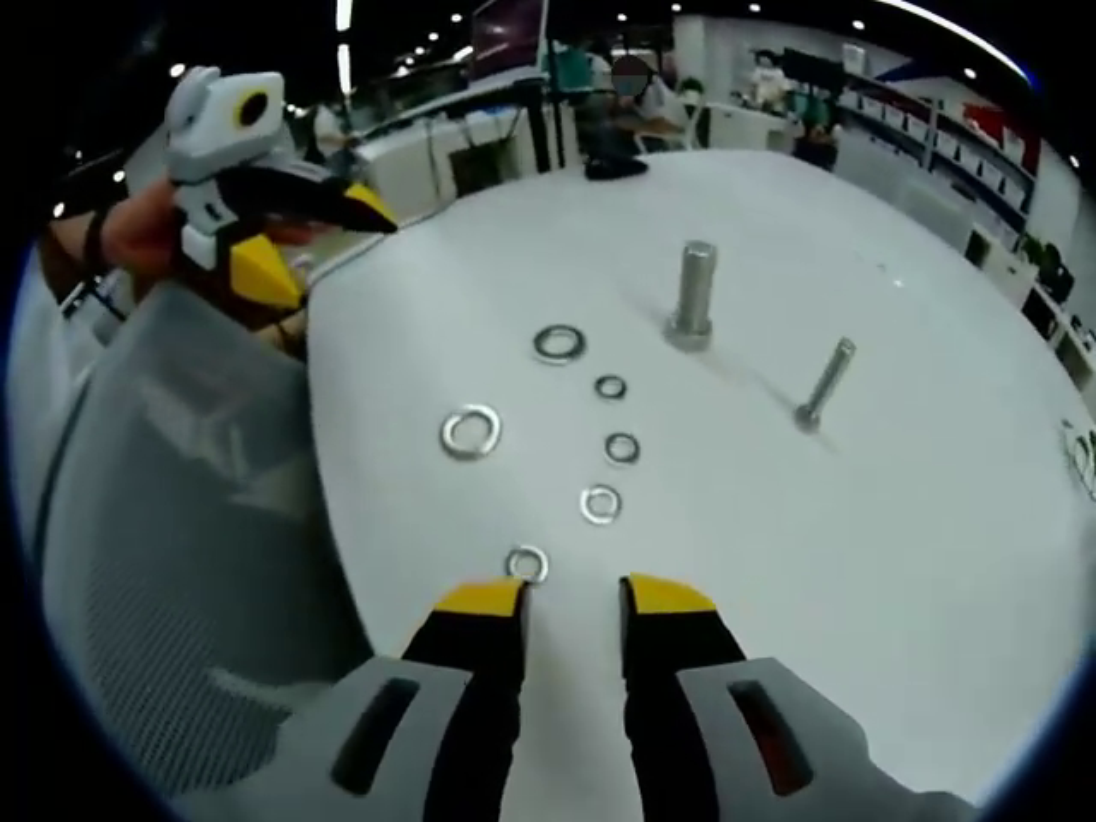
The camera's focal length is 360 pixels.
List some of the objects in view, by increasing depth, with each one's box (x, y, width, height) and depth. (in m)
- silver metal bolt: [795, 337, 61, 96]; 0.176 m
- metal washer: [605, 433, 35, 33]; 0.185 m
- metal washer: [440, 404, 62, 57]; 0.205 m
- metal washer: [594, 375, 34, 26]; 0.208 m
- silver metal bolt: [664, 241, 54, 112]; 0.213 m
- metal washer: [533, 324, 54, 41]; 0.231 m

